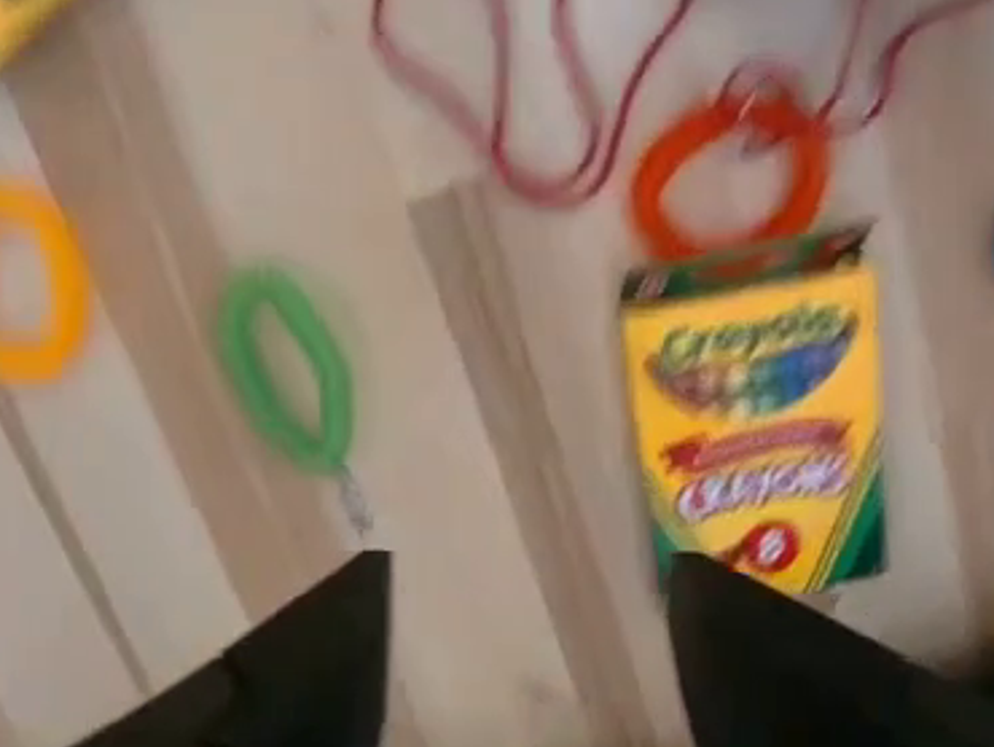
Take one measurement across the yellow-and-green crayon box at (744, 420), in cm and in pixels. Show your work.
Actual size ≈ 7.1 cm
Opposite edges: (639, 433), (881, 404)
Size in the image = √((881 − 639)² + (433 − 404)²) = 244 px
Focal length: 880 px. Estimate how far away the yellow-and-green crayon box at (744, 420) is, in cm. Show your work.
Depth = focal length × actual size / size in the image = 880 × 7.1 / 244 = 25.6 cm
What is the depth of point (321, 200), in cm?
24.0
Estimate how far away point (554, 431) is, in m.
0.261
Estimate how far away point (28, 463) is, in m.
0.259
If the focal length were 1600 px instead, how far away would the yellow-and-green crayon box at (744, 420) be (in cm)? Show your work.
Depth = focal length × actual size / size in the image = 1600 × 7.1 / 244 = 46.6 cm
